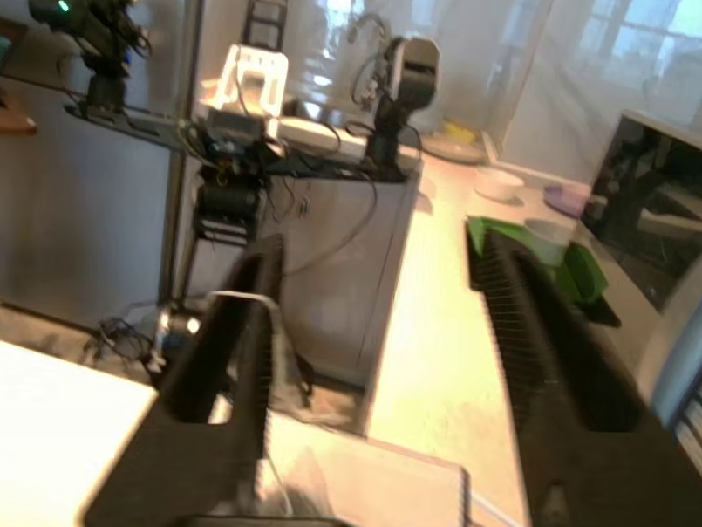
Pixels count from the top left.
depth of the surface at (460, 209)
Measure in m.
1.123 m
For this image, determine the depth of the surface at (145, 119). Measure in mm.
1248 mm
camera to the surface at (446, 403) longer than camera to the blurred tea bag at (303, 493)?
yes
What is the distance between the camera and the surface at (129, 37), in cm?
124.8 cm
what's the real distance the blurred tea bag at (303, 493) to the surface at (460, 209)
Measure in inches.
37.6 in
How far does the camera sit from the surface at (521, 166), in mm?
1418 mm
